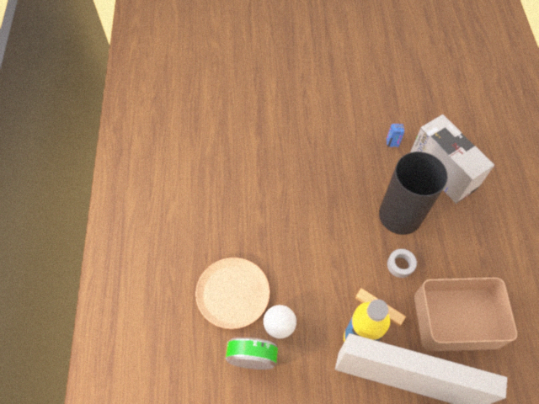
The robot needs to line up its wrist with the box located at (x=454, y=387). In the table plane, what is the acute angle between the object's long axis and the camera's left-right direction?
16 deg.

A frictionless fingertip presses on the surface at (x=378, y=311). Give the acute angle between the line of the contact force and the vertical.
0 deg.

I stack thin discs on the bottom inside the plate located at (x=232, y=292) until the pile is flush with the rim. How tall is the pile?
11mm.

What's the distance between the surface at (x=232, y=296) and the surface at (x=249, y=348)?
144mm.

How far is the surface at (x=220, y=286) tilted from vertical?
90 deg.

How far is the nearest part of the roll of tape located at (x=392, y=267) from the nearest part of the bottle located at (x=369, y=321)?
112mm.

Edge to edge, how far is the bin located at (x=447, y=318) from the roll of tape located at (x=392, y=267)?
33mm.

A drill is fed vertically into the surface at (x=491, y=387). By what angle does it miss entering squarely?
0 deg.

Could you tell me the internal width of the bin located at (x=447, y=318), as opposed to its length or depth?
108mm.

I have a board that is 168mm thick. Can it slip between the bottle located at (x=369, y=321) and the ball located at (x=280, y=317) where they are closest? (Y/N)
N.

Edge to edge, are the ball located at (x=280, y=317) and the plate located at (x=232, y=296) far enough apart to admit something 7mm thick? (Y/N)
Y.

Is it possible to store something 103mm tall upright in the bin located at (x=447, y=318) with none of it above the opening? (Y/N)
N.

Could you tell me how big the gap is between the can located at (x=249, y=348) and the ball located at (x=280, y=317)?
18mm.

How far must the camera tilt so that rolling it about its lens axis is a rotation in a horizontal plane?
28 deg.

